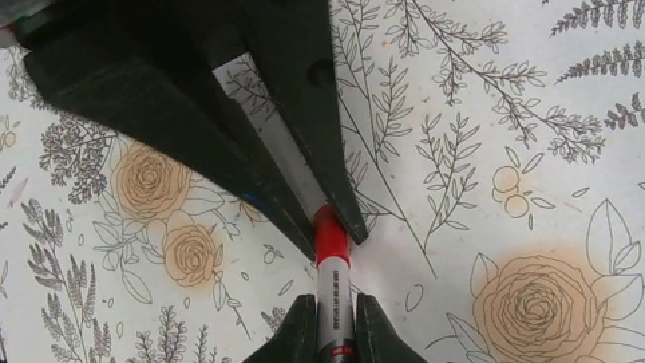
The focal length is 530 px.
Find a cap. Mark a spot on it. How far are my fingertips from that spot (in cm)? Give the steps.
Where the fingertips would meet: at (339, 306), depth ≈ 14.9 cm
Cap: at (332, 237), depth ≈ 17.9 cm
Forward = object depth - fingertip depth = 17.9 - 14.9 = 3.0 cm
Right of the fingertips ≈ -0.3 cm
Down from the fingertips ≈ -2.0 cm
Total distance = √(forward² + right² + down²) = √(3.0² + (-0.3)² + (-2.0)²) = 3.6 cm
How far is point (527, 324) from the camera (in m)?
0.183
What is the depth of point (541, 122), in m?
0.188
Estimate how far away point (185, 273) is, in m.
0.227
